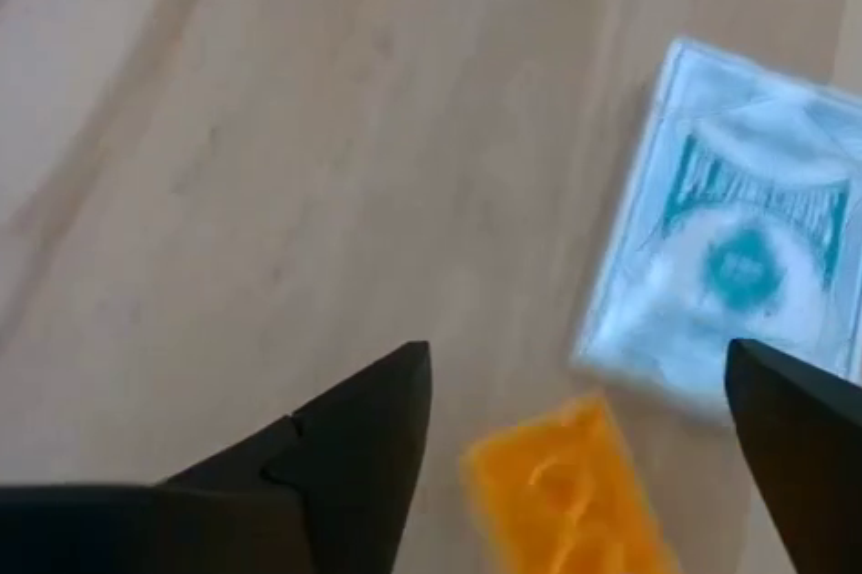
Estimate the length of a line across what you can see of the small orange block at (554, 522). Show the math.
Physical size ≈ 3.2 cm
Edge pixels: (493, 549), (641, 486)
Apparent size = √((641 - 493)² + (549 - 486)²) = 161 px
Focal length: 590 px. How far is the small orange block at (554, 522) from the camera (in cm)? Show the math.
Depth = focal length · physical size / apparent size = 590 · 3.2 / 161 = 11.7 cm
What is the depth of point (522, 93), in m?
0.17
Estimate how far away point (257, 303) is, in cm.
14.8
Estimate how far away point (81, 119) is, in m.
0.16
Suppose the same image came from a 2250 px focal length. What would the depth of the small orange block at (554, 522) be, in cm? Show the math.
Depth = focal length · physical size / apparent size = 2250 · 3.2 / 161 = 44.7 cm
